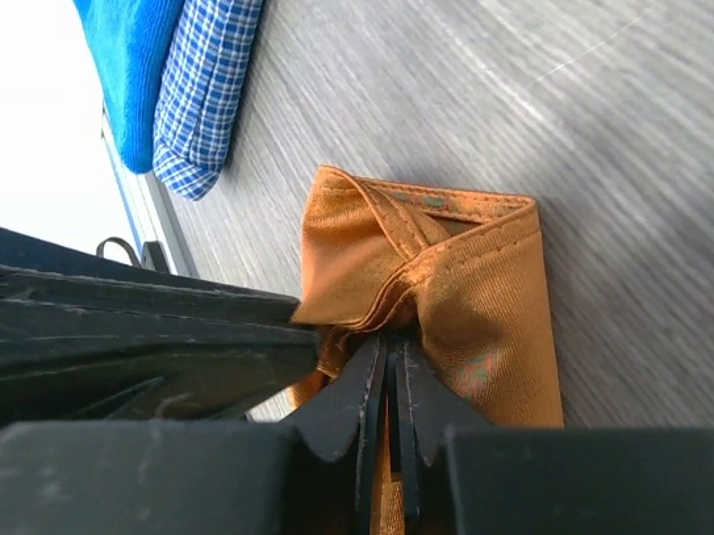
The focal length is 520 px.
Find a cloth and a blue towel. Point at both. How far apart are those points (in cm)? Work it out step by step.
Cloth: at (205, 69), depth: about 21.7 cm
Blue towel: at (129, 12), depth: about 22.7 cm
Offset in the image plane: about 4.9 cm
Depth offset = 22.7 - 21.7 = 1.0 cm
Straight-line distance = sqrt(offset in the image plane^2 + depth offset^2) = sqrt(4.9^2 + 1.0^2) = 5.0 cm
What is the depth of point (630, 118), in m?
0.097
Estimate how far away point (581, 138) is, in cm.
10.6
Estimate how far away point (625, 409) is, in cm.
10.5
